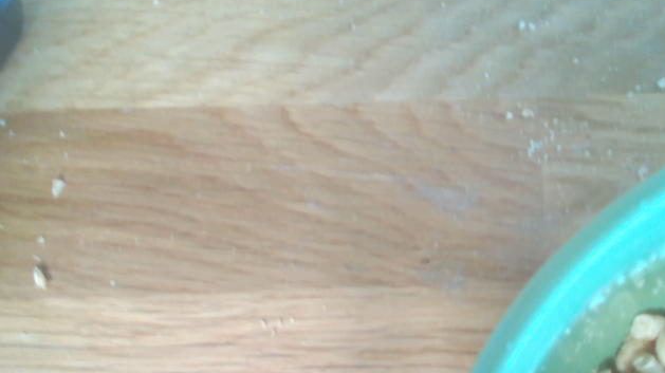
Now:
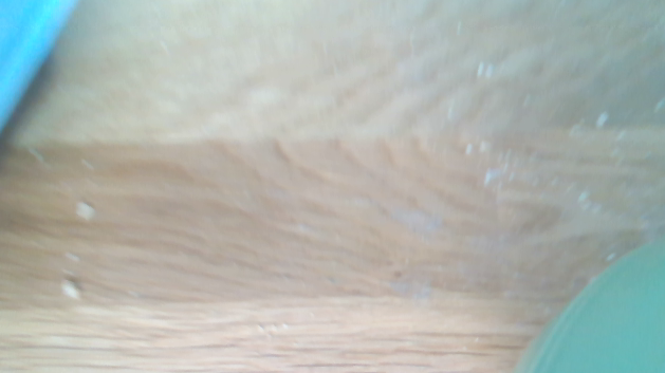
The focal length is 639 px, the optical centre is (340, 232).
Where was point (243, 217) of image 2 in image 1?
[244, 193]
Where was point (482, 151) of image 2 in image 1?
[524, 118]
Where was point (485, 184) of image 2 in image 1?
[528, 156]
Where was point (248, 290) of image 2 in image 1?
[250, 278]
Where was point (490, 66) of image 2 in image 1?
[532, 22]
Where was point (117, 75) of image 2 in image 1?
[102, 31]
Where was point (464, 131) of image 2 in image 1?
[502, 95]
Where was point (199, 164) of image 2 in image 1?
[193, 132]
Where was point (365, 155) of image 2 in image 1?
[386, 123]
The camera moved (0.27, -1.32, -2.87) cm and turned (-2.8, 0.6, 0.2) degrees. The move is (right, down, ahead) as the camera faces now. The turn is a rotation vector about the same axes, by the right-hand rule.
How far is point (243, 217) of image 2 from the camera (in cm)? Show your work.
In image 1: (244, 193)
Lens distortion: small
With the camera's turn undone = (244, 193) rotated by (2.8, -0.6, -0.2) degrees = (237, 162)
Parallax in y = 162 - 217 = -55 px
Pixels from centre = 162 - 232 = -70 px
Depth = (focal length * move down - pixels from centre * move ahead) / parallax = (639 * (-1.32) - (-70) * (-2.87)) / (-55) = (-843.48 - 200.9) / (-55) = -1044.38 / (-55) = 19.0 cm
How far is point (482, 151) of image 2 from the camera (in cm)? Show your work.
In image 1: (524, 118)
Lens distortion: small
With the camera's turn undone = (524, 118) rotated by (2.8, -0.6, -0.2) degrees = (518, 85)
Parallax in y = 85 - 151 = -66 px
Pixels from centre = 85 - 232 = -147 px
Depth = (focal length * move down - pixels from centre * move ahead) / parallax = (639 * (-1.32) - (-147) * (-2.87)) / (-66) = (-843.48 - 421.89) / (-66) = -1265.37 / (-66) = 19.2 cm
